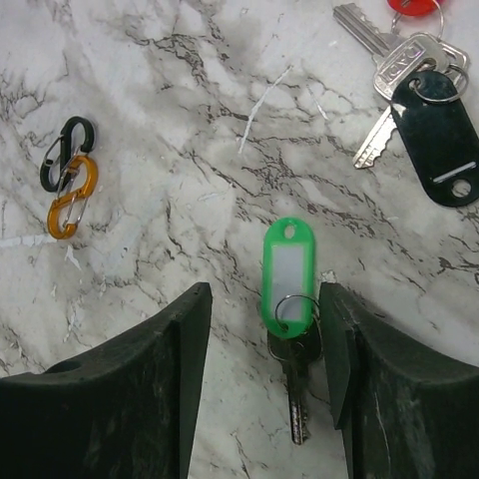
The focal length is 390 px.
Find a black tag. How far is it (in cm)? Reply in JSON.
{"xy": [442, 142], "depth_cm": 13.3}
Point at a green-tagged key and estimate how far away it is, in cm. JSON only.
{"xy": [288, 239], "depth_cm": 16.3}
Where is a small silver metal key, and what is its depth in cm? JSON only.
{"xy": [297, 353], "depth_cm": 15.7}
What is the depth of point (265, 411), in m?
0.164
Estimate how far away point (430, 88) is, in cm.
13.4
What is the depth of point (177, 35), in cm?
19.7
